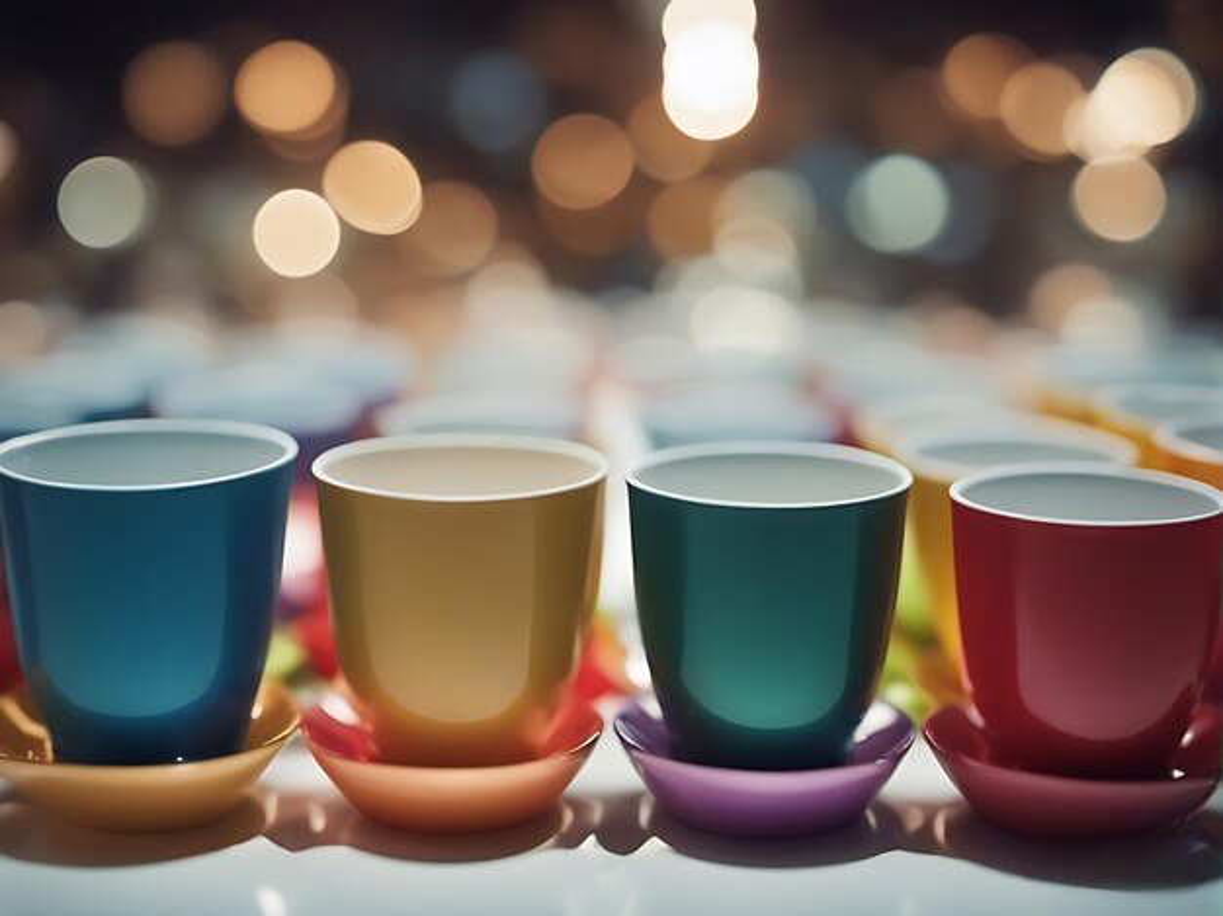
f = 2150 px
The purple saucer seen at (764,788) — depth?
Roughly 60.3cm.

What distance is the teal green cup seen at (764,596) from the camera at?
About 60.2cm.

What is the distance between the spot at pixel (788,584) and the cup rim seen at (463,442), measured point to point?
Straight line: 13.4cm.

